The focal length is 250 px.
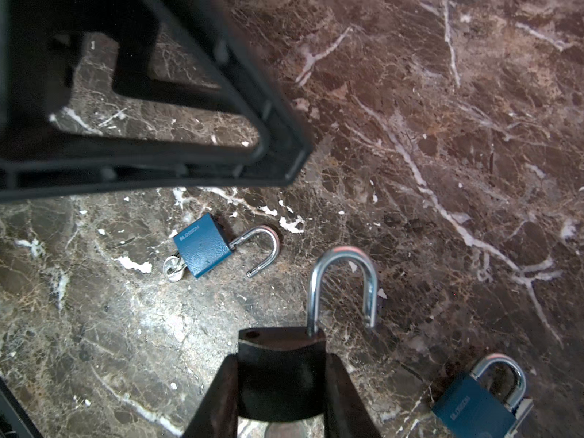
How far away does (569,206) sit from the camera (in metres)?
0.198

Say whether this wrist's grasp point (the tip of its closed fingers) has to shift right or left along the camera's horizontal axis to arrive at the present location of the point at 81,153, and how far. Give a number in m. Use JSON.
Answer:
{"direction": "left", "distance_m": 0.039}

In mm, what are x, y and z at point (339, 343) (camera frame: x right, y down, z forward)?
(36, 88, 184)

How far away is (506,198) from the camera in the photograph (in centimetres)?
20.1

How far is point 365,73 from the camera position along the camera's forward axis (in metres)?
0.224

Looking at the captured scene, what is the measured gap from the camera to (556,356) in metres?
0.180

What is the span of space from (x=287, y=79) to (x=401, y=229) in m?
0.157

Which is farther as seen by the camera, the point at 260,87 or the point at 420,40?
the point at 420,40

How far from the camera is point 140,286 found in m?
0.196

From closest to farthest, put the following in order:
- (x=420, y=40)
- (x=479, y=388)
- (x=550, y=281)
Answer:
(x=479, y=388) < (x=550, y=281) < (x=420, y=40)

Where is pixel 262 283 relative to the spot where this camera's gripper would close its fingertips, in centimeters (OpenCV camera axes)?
(-1.7, -0.5, 10.1)

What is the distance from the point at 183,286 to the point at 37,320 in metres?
0.130

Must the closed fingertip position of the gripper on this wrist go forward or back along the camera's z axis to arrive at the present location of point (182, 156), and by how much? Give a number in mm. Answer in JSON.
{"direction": "back", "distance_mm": 35}

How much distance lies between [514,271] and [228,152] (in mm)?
228

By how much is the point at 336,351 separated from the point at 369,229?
0.300ft

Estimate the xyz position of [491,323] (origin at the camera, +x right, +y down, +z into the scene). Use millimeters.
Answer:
(145, 72, 185)

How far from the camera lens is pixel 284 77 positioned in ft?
0.741

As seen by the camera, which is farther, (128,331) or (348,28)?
(348,28)

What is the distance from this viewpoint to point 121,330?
0.190 meters

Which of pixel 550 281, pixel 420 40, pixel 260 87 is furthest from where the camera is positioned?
pixel 420 40

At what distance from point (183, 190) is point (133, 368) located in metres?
0.140

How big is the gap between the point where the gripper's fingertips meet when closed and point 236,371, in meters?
0.022

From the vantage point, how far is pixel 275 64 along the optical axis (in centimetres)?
22.9

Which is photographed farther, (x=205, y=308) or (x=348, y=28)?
(x=348, y=28)

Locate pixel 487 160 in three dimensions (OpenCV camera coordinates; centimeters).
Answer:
(15.5, -4.3, 20.7)

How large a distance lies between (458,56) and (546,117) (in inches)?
3.26

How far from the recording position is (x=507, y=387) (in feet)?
0.583
